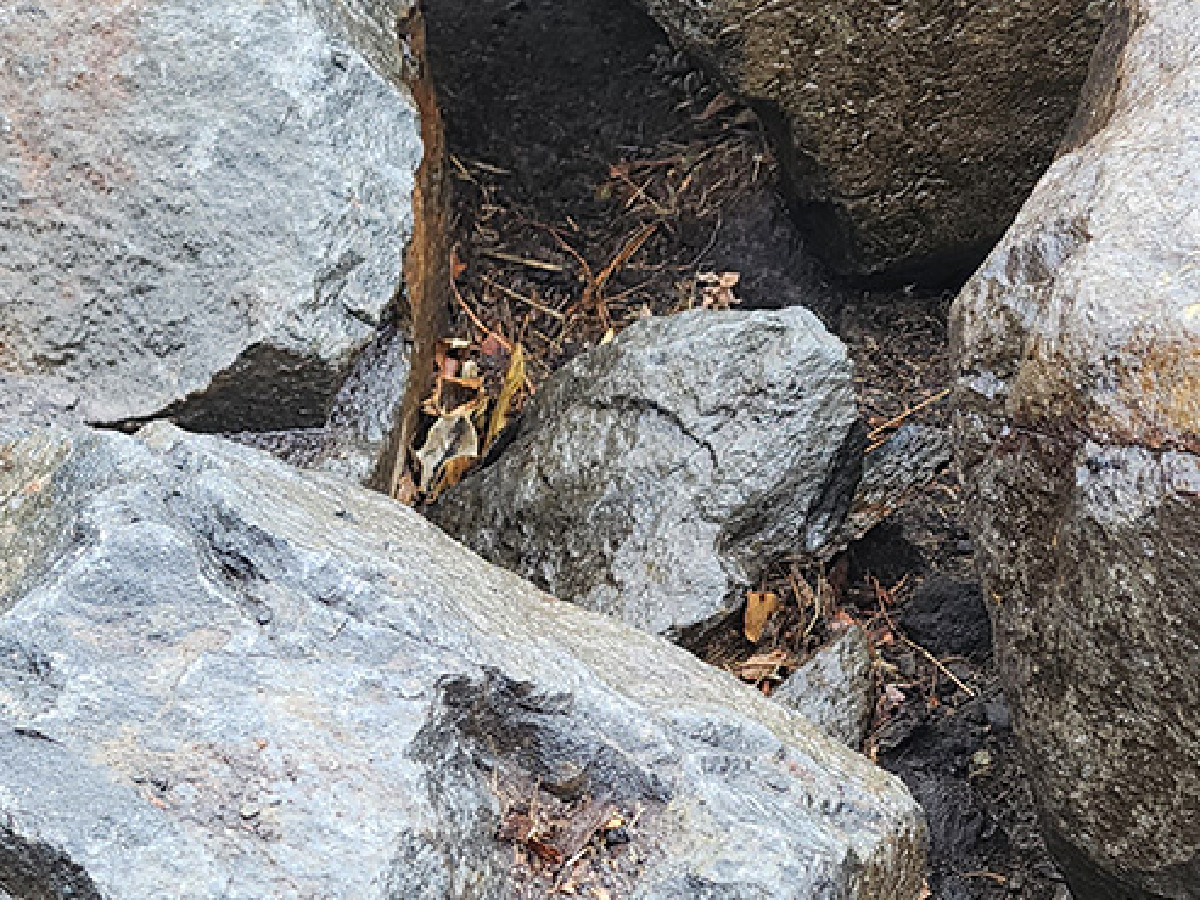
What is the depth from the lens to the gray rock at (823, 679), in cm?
242.8
